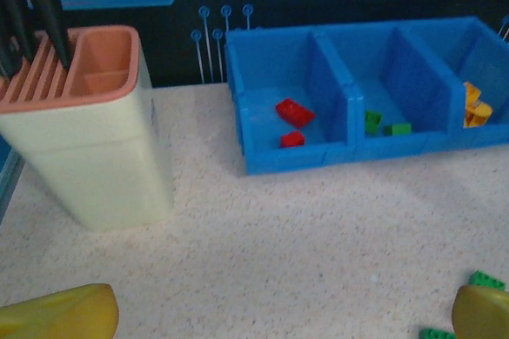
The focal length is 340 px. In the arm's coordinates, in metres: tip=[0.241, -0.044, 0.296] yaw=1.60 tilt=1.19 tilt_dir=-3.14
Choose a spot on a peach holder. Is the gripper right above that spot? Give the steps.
Peach holder: pixel (83, 123)
Spot straight below the gripper: below the picture
Error right in the picture ≈ -0.171 m
Error up in the picture ≈ 0.194 m
Picture right, in the arm's axes = (cos(yaw), sin(yaw)) = (cos(1.60), sin(1.60)) = (-0.029, 1.000)
Picture up, in the arm's axes = (-sin(yaw), cos(yaw)) = (-1.000, -0.029)
Move = error right · picture right + error up · picture up = -0.171 · (-0.029, 1.000) + 0.194 · (-1.000, -0.029) = (-0.189, -0.177) m
Goal = tip + move = (0.241, -0.044) + (-0.189, -0.177) = (0.052, -0.221) m
Distance to move = √((-0.189)² + (-0.177)²) = 0.259 m
Lined up (within 0.02 m)? 0.259 ≥ 0.02, so no
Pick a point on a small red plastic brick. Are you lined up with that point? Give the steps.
Small red plastic brick: pixel (294, 138)
Spot straight below the gripper: below the picture
Error right in the picture ≈ 0.029 m
Error up in the picture ≈ 0.340 m
Picture right, in the arm's axes = (cos(yaw), sin(yaw)) = (cos(1.60), sin(1.60)) = (-0.029, 1.000)
Picture up, in the arm's axes = (-sin(yaw), cos(yaw)) = (-1.000, -0.029)
Move = error right · picture right + error up · picture up = 0.029 · (-0.029, 1.000) + 0.340 · (-1.000, -0.029) = (-0.341, 0.019) m
Goal = tip + move = (0.241, -0.044) + (-0.341, 0.019) = (-0.100, -0.025) m
Distance to move = √((-0.341)² + 0.019²) = 0.342 m
Lined up (within 0.02 m)? 0.342 ≥ 0.02, so no
